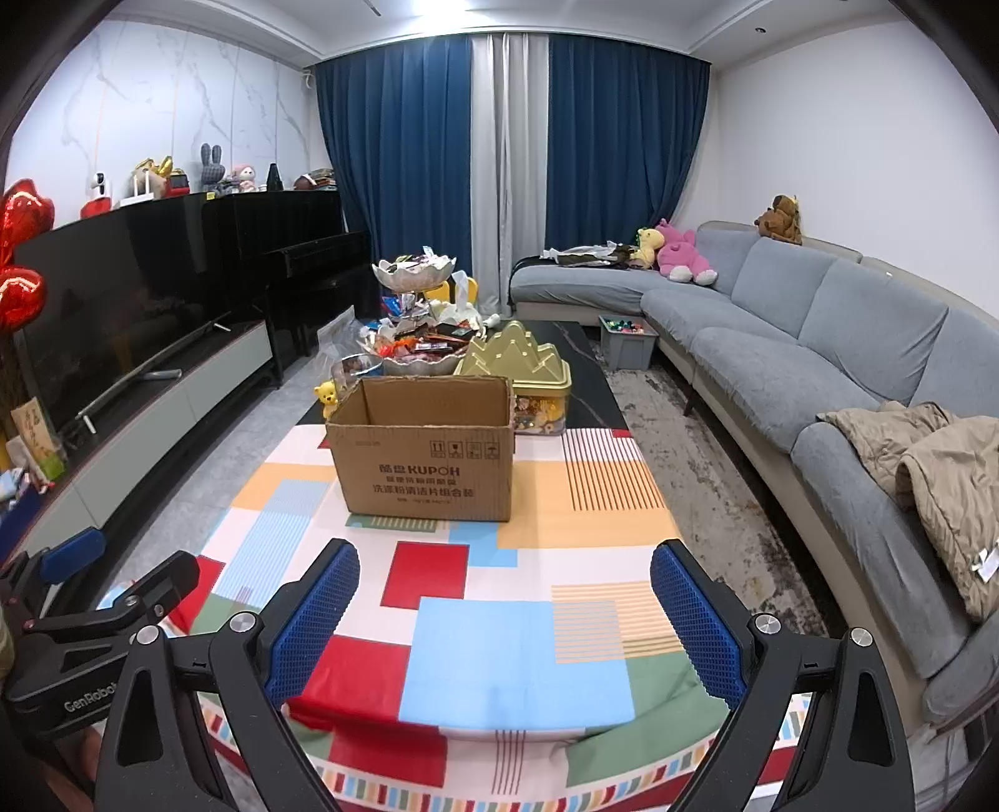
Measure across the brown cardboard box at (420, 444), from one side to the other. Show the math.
Actual size ≈ 20.5 cm
Opposite edges: (420, 377), (420, 518)
Size in the image = 518 - 377 = 141 px
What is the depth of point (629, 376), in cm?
185.2
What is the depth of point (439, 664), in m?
0.34
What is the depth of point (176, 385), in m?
1.05
